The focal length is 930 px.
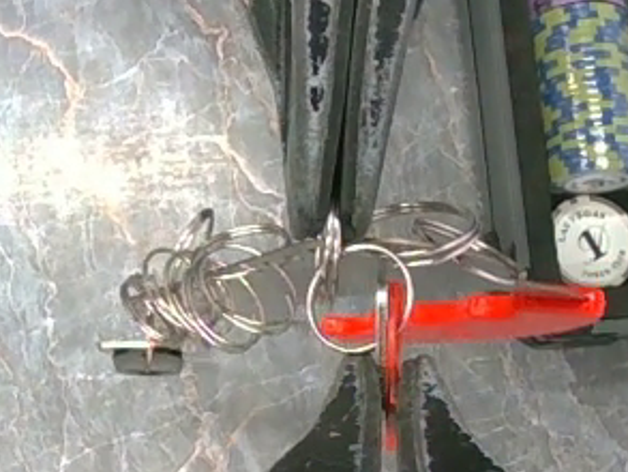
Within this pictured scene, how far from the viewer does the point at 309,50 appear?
0.458 ft

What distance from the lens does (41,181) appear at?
15.42 inches

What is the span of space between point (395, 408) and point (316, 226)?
1.53 inches

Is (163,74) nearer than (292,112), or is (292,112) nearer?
(292,112)

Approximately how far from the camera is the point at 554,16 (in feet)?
1.15

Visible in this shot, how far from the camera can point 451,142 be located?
1.327 feet

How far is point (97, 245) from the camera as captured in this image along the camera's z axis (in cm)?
38.8

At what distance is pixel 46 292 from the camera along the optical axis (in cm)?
38.3

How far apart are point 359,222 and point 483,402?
252 mm

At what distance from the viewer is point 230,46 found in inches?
16.04

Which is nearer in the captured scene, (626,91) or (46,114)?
(626,91)

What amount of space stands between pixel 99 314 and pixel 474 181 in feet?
0.55

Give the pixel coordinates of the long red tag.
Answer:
(502, 310)

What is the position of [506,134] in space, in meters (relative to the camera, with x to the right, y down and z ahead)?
(0.074, -0.039, 0.351)

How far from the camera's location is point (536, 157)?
34.8cm

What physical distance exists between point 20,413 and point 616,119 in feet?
0.84

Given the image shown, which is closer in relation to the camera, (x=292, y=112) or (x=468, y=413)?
(x=292, y=112)

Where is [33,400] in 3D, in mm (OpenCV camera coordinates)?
(-109, 65, 375)
